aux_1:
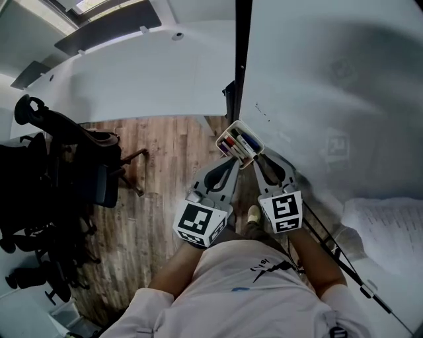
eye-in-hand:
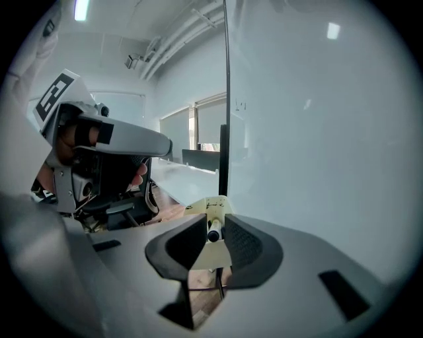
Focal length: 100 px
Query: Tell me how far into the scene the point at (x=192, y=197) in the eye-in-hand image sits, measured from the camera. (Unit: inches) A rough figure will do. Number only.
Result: 25
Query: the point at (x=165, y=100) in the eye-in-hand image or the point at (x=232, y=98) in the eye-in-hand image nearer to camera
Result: point at (x=232, y=98) in the eye-in-hand image
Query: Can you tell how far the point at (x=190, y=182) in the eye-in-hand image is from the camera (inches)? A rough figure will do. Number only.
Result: 35
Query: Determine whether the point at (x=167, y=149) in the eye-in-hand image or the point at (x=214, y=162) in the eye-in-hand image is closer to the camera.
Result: point at (x=167, y=149) in the eye-in-hand image
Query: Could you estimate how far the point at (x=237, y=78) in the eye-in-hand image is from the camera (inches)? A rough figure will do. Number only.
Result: 6
